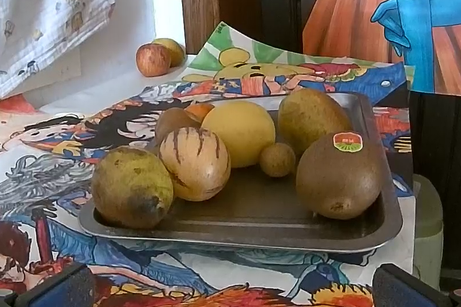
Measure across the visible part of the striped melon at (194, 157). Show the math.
True size ≈ 5.2 cm
Opposite edges: (182, 128), (212, 197)
Size in pixels = √((212 - 182)² + (197 - 128)²) = 75 px
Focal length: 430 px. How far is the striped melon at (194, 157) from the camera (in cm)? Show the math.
Distance from the camera = focal length · true size / size in pixels = 430 · 5.2 / 75 = 29.8 cm
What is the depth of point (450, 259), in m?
1.012
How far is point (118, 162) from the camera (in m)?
0.258
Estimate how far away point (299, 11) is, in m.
0.926
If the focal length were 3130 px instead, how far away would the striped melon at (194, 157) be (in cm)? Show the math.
Distance from the camera = focal length · true size / size in pixels = 3130 · 5.2 / 75 = 217.0 cm
